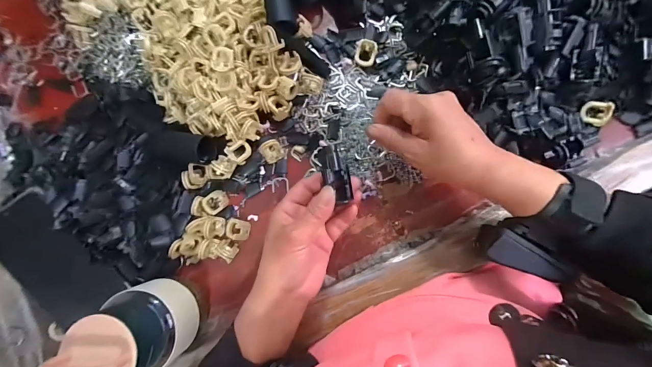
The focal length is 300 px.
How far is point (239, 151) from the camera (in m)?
0.317
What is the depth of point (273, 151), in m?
0.322
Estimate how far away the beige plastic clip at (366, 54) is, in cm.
32.4
